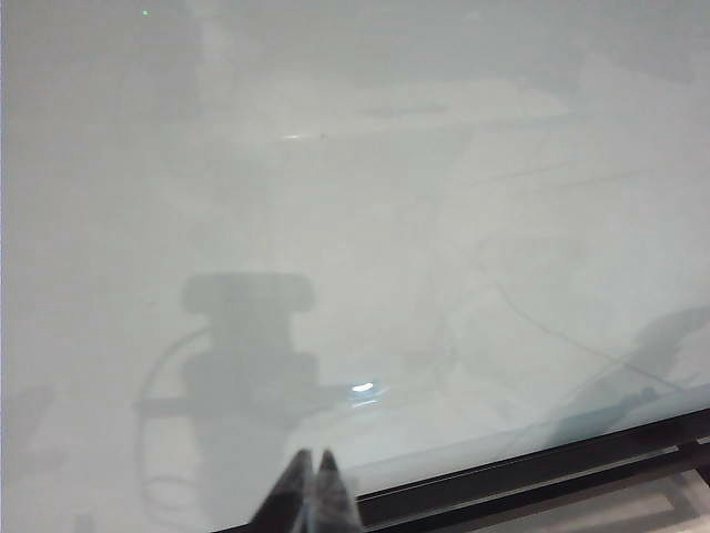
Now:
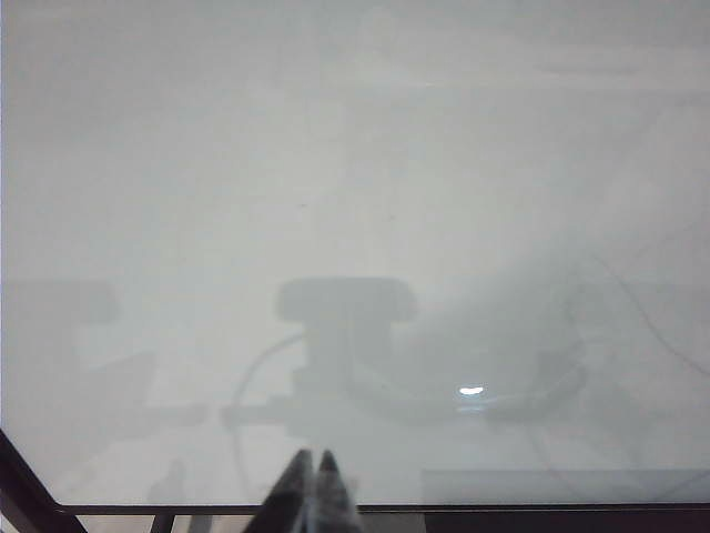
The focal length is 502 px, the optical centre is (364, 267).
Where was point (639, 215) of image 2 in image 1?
[414, 268]
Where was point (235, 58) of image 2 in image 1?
[72, 209]
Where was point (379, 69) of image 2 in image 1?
[194, 202]
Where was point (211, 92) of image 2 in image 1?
[56, 235]
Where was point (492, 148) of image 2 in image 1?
[294, 241]
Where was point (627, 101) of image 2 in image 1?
[381, 200]
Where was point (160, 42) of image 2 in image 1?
[5, 206]
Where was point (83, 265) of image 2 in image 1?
out of view
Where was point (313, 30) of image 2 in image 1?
[134, 183]
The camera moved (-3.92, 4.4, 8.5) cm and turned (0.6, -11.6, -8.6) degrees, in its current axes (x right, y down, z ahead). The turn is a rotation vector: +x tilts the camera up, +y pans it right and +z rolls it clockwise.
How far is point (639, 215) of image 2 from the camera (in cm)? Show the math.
Match in image 1: (414, 268)
Lens distortion: small
Corrected for the turn = (414, 268) rotated by (-0.6, 11.6, 8.6) degrees = (519, 289)
Parallax in x = 519 - 639 = -120 px
Pixels from centre = 519 - 364 = 155 px
Depth = (focal length * move right - pixels from centre * move ahead) / parallax = (502 * (-3.92) - 155 * 8.5) / (-120) = (-1967.84 - 1317.5) / (-120) = -3285.34 / (-120) = 27.4 cm
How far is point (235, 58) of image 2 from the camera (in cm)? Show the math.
Match in image 1: (72, 209)
Lens distortion: small
Corrected for the turn = (72, 209) rotated by (-0.6, 11.6, 8.6) degrees = (205, 187)
Parallax in y = 187 - 58 = 129 px
Pixels from centre = 187 - 267 = -80 px
Depth = (focal length * move down - pixels from centre * move ahead) / parallax = (502 * 4.4 - (-80) * 8.5) / 129 = (2208.8 - (-680)) / 129 = 2888.8 / 129 = 22.4 cm
